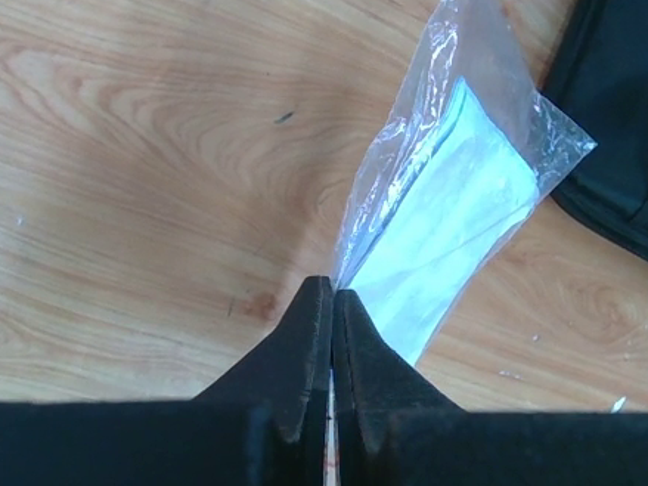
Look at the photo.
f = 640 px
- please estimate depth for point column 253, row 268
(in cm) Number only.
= 24.7
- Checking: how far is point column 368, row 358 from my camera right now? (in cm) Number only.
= 9.9
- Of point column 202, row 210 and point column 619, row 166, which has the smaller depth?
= point column 202, row 210
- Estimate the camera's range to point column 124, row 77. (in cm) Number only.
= 22.1
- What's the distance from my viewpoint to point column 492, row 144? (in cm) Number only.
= 16.2
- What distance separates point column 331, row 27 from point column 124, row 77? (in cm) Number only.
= 8.5
